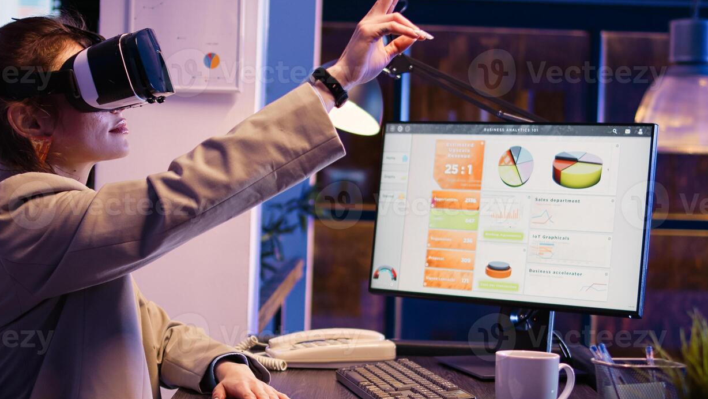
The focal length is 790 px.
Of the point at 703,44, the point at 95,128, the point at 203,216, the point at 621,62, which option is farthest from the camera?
the point at 621,62

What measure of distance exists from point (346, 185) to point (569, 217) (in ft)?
10.5

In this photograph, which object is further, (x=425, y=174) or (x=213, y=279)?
(x=213, y=279)

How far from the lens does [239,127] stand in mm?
1054

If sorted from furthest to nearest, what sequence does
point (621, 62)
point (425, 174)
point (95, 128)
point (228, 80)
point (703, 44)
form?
point (621, 62) > point (703, 44) > point (228, 80) > point (425, 174) > point (95, 128)

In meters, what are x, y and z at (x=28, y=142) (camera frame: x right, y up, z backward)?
(-0.51, 0.09, -1.21)

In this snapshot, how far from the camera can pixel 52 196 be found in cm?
106

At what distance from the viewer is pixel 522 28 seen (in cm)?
454

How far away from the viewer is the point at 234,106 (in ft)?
7.21

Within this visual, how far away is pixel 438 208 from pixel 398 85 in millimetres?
3084

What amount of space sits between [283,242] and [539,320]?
276 centimetres

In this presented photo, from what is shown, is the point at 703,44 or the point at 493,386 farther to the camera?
the point at 703,44

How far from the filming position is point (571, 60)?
15.2ft

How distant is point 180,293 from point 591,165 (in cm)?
123

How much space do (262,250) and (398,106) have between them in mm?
1686

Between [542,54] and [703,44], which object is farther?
[542,54]

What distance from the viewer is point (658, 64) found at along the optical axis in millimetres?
4675

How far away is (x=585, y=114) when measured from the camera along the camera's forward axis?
4.61 metres

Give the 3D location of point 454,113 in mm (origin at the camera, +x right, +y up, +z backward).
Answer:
(595, 510, -4741)

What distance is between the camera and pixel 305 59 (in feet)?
12.7

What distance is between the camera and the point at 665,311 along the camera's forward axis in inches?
187

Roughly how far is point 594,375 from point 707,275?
12.0 feet

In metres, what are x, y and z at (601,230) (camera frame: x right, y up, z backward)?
(0.44, -0.05, -1.42)
